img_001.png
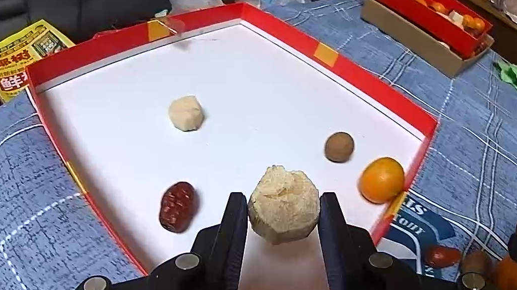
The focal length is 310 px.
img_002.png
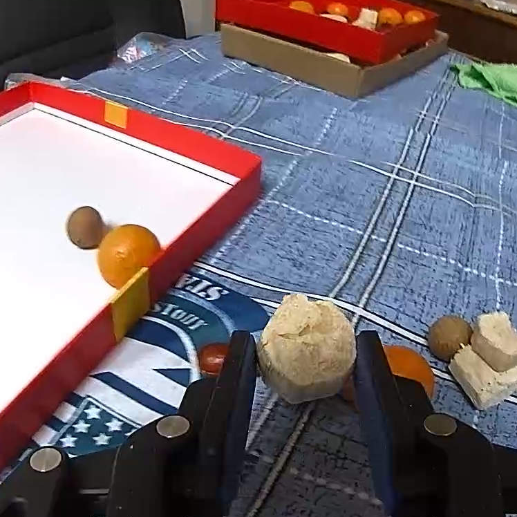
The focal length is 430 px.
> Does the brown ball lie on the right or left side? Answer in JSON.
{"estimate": "left"}
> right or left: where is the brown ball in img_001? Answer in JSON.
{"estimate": "right"}
